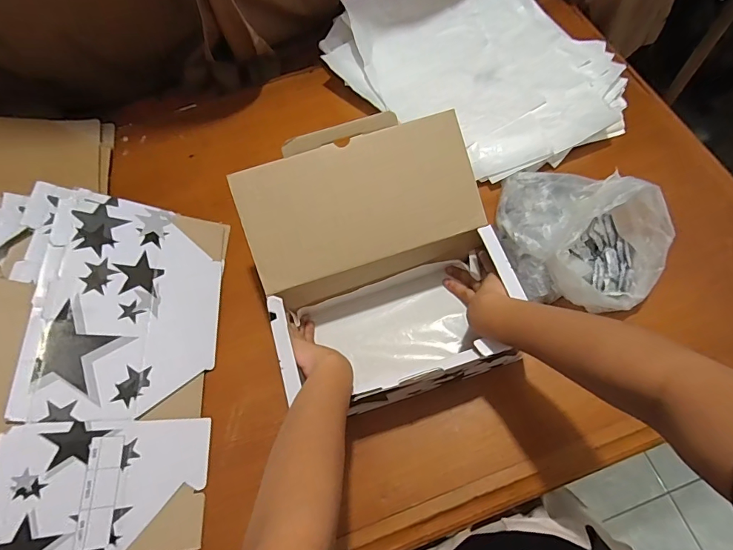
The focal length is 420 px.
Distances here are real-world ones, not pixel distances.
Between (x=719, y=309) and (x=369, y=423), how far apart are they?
0.501 m

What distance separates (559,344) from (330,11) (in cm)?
71.7

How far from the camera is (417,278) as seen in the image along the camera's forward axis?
60.2 centimetres

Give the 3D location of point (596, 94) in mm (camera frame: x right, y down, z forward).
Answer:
(361, -282, 637)

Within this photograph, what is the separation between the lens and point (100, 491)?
46.9 centimetres

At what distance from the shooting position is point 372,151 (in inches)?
19.58

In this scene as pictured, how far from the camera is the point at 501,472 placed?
0.479 meters

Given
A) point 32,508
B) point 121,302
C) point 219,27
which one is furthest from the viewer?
point 219,27

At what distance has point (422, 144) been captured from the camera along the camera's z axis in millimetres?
496

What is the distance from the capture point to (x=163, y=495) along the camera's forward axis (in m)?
0.493

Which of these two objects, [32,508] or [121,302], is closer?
[32,508]

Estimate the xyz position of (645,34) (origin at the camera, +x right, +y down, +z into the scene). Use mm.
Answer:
(565, -486, 819)

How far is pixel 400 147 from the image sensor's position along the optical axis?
49.6 centimetres

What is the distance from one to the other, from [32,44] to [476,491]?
0.941m

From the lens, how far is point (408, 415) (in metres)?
0.512

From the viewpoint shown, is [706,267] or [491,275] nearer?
[491,275]

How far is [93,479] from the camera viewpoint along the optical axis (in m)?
0.470

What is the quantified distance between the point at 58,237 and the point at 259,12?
1.578 ft

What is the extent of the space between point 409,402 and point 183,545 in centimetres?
29.8

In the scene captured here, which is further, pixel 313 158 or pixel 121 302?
pixel 121 302

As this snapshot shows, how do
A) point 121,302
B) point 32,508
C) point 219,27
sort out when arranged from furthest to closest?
point 219,27
point 121,302
point 32,508

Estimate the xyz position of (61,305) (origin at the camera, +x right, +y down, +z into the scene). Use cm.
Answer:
(-36.1, 3.6, 51.8)

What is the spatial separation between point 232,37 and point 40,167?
37.8 centimetres
